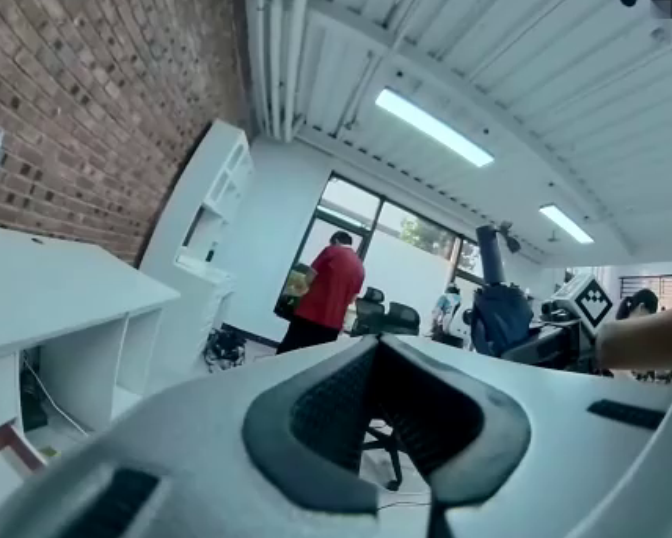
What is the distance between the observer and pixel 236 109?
194.9cm

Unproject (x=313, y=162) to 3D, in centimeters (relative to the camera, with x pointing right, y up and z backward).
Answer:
(-35.3, 149.4, -314.5)

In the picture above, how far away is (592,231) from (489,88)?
300.6 centimetres

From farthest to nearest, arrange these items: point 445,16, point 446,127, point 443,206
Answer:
point 443,206
point 446,127
point 445,16

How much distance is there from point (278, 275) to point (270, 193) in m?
1.08

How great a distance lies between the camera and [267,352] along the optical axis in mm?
2910

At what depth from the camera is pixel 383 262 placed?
3.69 metres

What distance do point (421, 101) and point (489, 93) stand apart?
2.139 ft

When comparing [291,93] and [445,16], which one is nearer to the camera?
[445,16]

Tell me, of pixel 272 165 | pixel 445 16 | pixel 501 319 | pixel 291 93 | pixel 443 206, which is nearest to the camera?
pixel 501 319

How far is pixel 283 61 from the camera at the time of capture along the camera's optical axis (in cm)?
166.5

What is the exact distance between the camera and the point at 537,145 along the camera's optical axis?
152.6cm

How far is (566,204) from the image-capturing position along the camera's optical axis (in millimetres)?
2219

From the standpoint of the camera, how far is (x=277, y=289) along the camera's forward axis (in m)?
3.12

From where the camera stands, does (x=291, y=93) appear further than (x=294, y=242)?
No

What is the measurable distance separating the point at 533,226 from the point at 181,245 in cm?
477.0

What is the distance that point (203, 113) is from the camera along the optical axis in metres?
1.51

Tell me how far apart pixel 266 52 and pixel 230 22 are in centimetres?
47.3

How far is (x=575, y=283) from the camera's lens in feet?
0.85

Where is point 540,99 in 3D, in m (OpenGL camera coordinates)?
(1.633, 1.297, -1.158)

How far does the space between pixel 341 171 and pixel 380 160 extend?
2.020 ft

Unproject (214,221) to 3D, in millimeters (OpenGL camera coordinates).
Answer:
(-1273, 446, -2349)

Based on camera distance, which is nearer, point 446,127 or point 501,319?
point 501,319
